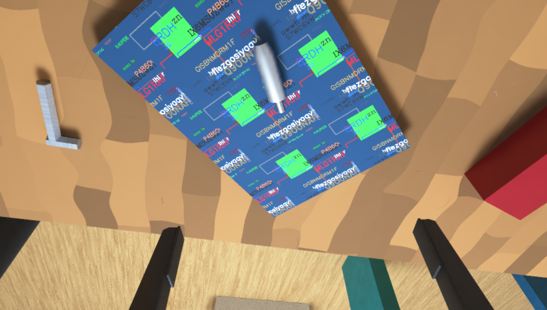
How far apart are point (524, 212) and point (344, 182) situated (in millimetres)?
141

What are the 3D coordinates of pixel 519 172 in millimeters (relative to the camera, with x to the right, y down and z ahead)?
(177, 12, 239)

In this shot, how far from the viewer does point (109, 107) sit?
23.3cm

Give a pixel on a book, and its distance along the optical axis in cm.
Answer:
(231, 100), 22.1 cm

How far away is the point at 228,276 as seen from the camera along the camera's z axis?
1715 millimetres

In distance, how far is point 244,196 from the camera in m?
0.29

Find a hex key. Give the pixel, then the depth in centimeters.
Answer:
(53, 118), 23.0 centimeters

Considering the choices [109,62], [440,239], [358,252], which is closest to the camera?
[440,239]

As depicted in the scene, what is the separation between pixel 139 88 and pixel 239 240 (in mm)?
177

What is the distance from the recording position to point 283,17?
0.19 metres

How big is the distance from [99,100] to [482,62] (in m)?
0.26

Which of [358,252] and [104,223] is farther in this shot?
[358,252]

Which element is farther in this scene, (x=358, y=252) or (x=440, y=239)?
(x=358, y=252)

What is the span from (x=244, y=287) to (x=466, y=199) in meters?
1.66

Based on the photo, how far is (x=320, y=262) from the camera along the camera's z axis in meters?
1.66

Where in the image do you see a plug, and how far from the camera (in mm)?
(269, 73), 197 mm

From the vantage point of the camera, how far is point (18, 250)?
17.38 inches

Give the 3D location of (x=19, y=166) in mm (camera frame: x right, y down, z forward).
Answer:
(-202, 9, 264)

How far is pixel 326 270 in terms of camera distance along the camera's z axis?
1.71 meters

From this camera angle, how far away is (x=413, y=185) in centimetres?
28.6
